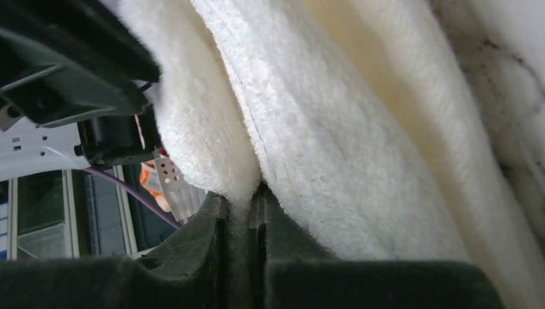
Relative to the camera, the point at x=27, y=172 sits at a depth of 43.6 cm.
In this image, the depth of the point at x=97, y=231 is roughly 219.4 cm.
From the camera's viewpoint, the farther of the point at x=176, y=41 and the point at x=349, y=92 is the point at x=176, y=41.
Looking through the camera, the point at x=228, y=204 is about 11.6 cm away.
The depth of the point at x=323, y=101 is 7.8 cm.
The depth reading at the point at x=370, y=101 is 7.0 cm.
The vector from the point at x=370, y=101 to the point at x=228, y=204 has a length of 6.1 cm.
